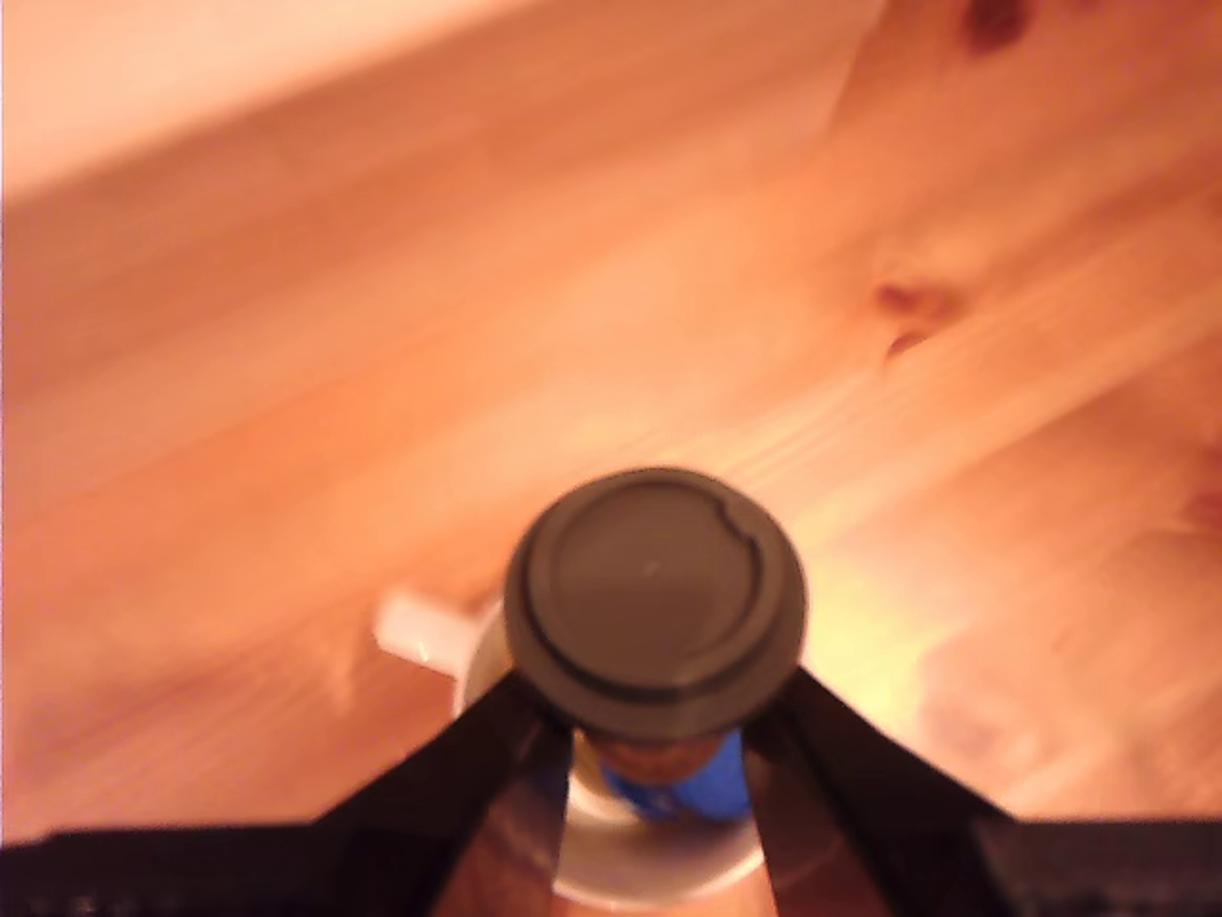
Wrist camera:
[request] Can the hand, opened 5.7cm, get around the dark round coffee capsule at (655, 593)?
[reply] Yes.
